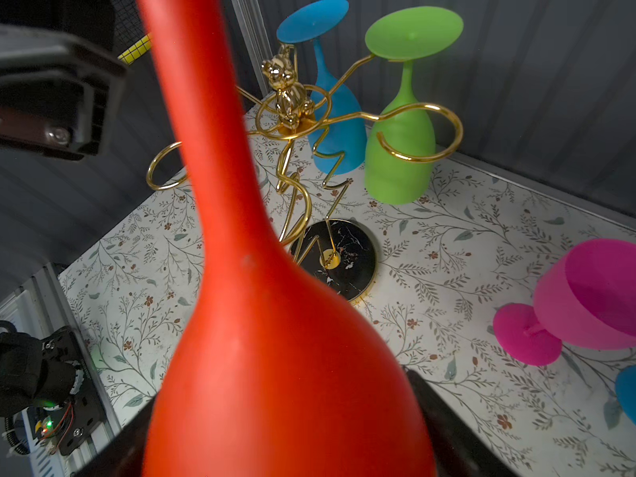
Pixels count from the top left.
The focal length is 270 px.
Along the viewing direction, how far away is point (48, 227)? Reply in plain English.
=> I'd say 55.8 cm.
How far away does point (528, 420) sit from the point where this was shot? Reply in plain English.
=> 33.9 cm or so.
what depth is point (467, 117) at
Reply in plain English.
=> It's about 51.4 cm away.
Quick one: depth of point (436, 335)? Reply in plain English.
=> Point (436, 335) sits about 39.6 cm away.
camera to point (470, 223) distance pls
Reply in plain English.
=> Close to 47.3 cm.
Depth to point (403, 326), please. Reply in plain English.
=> Roughly 40.9 cm.
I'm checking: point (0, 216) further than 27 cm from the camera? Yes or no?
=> Yes.
